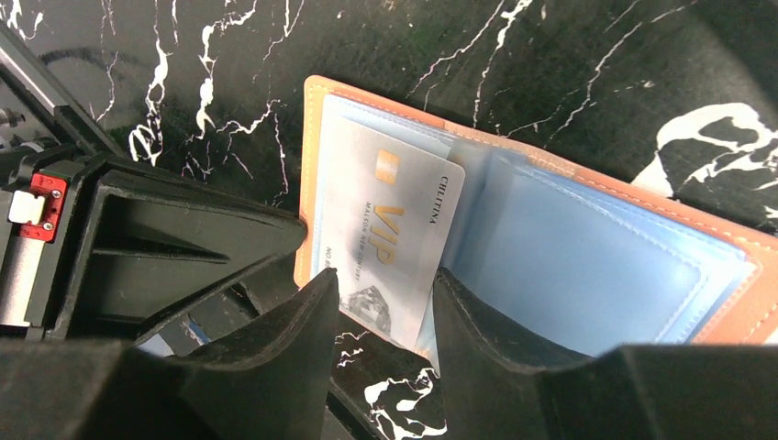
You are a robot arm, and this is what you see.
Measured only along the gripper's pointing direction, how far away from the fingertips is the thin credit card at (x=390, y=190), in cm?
1.8 cm
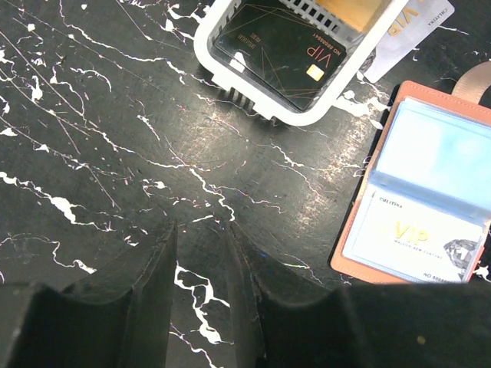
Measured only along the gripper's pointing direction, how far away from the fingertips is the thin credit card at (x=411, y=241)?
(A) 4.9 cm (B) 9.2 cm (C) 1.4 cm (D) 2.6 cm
A
